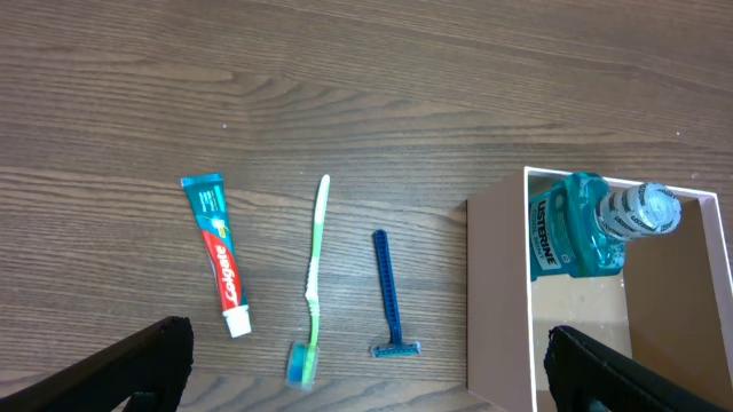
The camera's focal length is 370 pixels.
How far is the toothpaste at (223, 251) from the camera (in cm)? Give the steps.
True size ≈ 14.3 cm
Opposite edges: (200, 175), (249, 331)
Apparent size = √((249 - 200)² + (331 - 175)²) = 164 px
Distance from the camera = focal length · true size / apparent size = 370 · 14.3 / 164 = 32.3 cm
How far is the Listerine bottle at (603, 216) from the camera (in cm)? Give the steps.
True size ≈ 6.6 cm
Opposite edges: (602, 178), (607, 274)
Apparent size = √((607 - 602)² + (274 - 178)²) = 96 px
Distance from the camera = focal length · true size / apparent size = 370 · 6.6 / 96 = 25.4 cm
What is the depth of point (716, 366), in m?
0.304
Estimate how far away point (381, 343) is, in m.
0.335
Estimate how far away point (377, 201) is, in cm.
36.6
